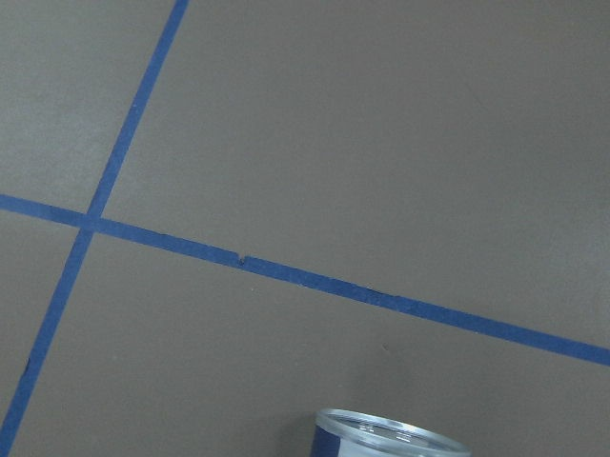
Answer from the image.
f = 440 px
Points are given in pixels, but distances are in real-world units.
What is the distance between pixel [156, 156] and pixel [568, 100], measured point to point? A rough figure will do. Don't use digits.
Twenty-nine centimetres

How far does pixel [332, 359] lie from the point of view of this shot? A rough figure will do. Don't use digits.
Twenty-seven centimetres

Depth estimate for pixel [454, 243], please. A rough figure will do. Don't use digits.
Twenty-nine centimetres

Compared with pixel [37, 291], is pixel [199, 42] closer to the camera? (yes/no)
No

Quick one: depth of pixel [156, 156]? A rough figure will do. Don't use digits.
Thirty centimetres

camera to pixel [568, 100] distance pls
A rough figure will do. Don't use digits.
Thirty-two centimetres

